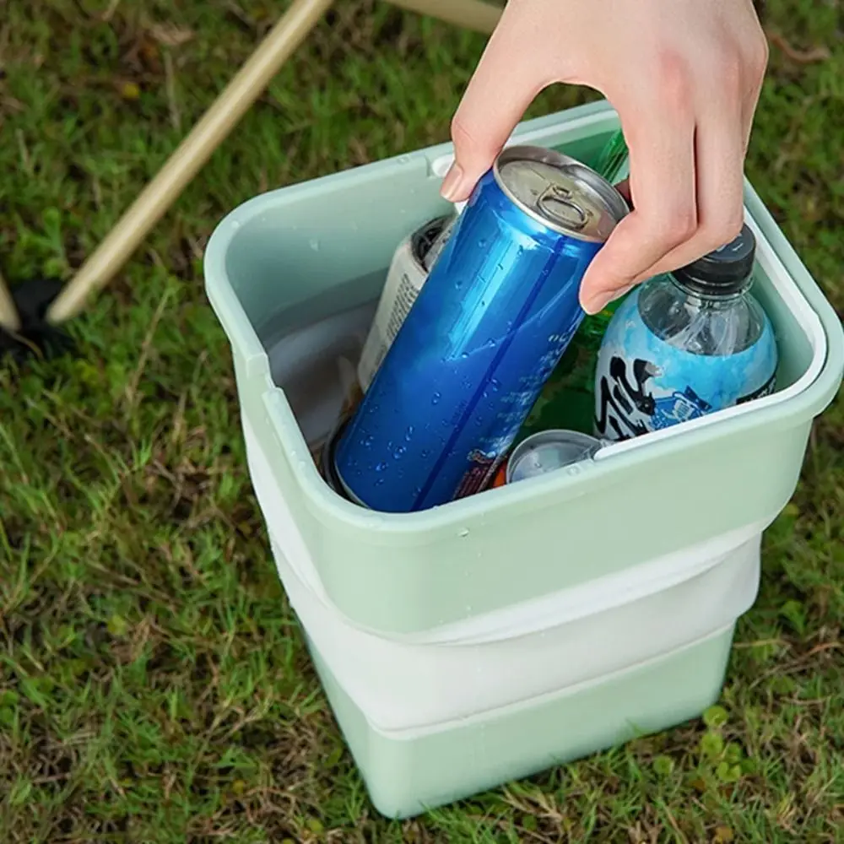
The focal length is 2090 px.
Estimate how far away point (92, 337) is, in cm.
111.3
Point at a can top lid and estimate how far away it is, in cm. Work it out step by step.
Location: (560, 192)
Edge pixels: (496, 159), (616, 223)
Apparent size = sqrt((616 - 496)**2 + (223 - 159)**2) = 136 px
Actual size ~ 5.0 cm
Depth = focal length * actual size / apparent size = 2090 * 5.0 / 136 = 76.8 cm
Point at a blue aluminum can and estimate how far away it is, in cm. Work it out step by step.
Location: (478, 336)
Edge pixels: (382, 511), (575, 161)
Apparent size = sqrt((575 - 382)**2 + (511 - 161)**2) = 400 px
Actual size ~ 15.0 cm
Depth = focal length * actual size / apparent size = 2090 * 15.0 / 400 = 78.4 cm
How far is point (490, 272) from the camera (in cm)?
76.7
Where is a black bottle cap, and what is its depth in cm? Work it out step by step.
Location: (721, 267)
Edge pixels: (686, 288), (755, 247)
Apparent size = sqrt((755 - 686)**2 + (288 - 247)**2) = 80 px
Actual size ~ 3.0 cm
Depth = focal length * actual size / apparent size = 2090 * 3.0 / 80 = 78.4 cm
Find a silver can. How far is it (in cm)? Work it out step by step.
Location: (402, 291)
Edge pixels: (361, 387), (439, 217)
Apparent size = sqrt((439 - 361)**2 + (387 - 217)**2) = 187 px
Actual size ~ 7.6 cm
Depth = focal length * actual size / apparent size = 2090 * 7.6 / 187 = 84.9 cm
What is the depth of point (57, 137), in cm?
121.9
